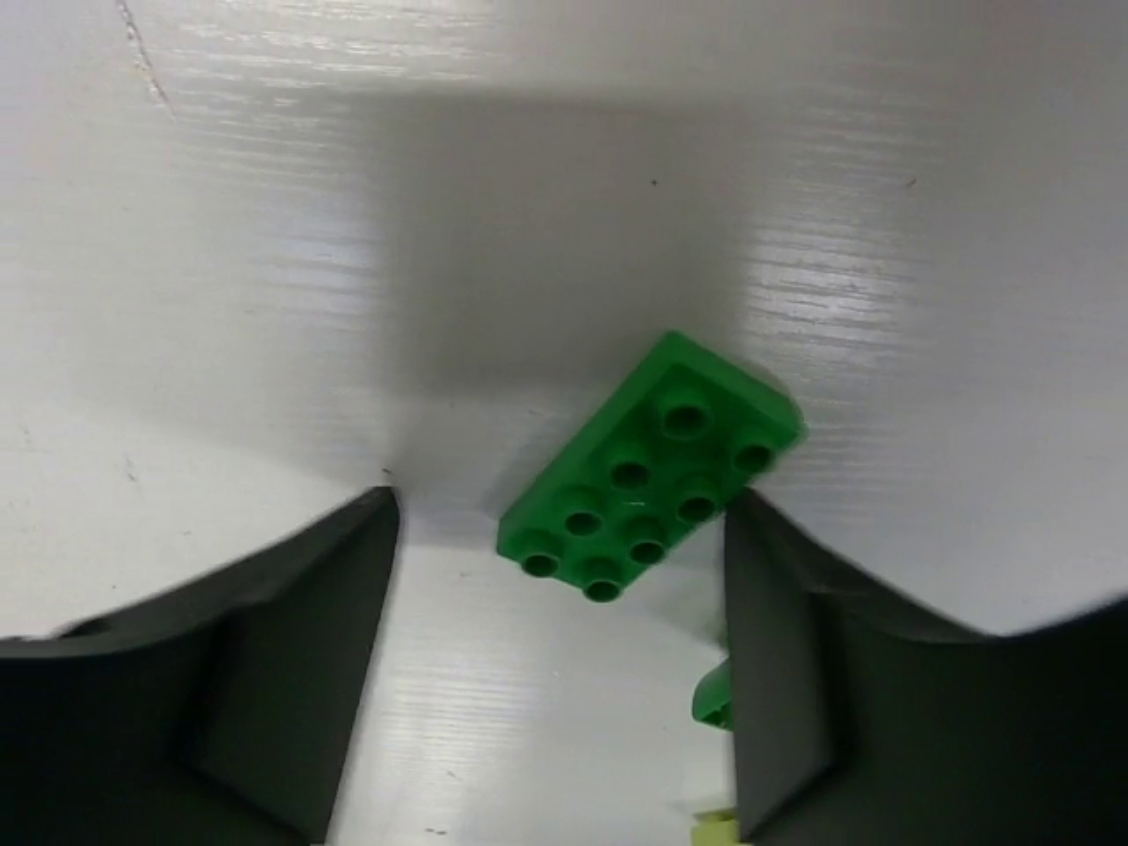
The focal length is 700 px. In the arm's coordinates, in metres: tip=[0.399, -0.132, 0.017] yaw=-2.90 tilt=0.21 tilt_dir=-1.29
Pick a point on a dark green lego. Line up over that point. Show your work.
Dark green lego: pixel (691, 427)
Where the gripper would land: (535, 506)
Error right in the picture ≈ 0.029 m
Error up in the picture ≈ 0.028 m
Picture right, in the arm's axes = (cos(yaw), sin(yaw)) = (cos(-2.90), sin(-2.90)) = (-0.971, -0.239)
Picture up, in the arm's axes = (-sin(yaw), cos(yaw)) = (0.239, -0.971)
Move = error right × picture right + error up × picture up = 0.029 × (-0.971, -0.239) + 0.028 × (0.239, -0.971) = (-0.021, -0.034) m
Target = tip + move = (0.399, -0.132) + (-0.021, -0.034) = (0.378, -0.166) m
Length of the move = √((-0.021)² + (-0.034)²) = 0.040 m
Already lined up (within 0.02 m)? 0.040 ≥ 0.02, so no
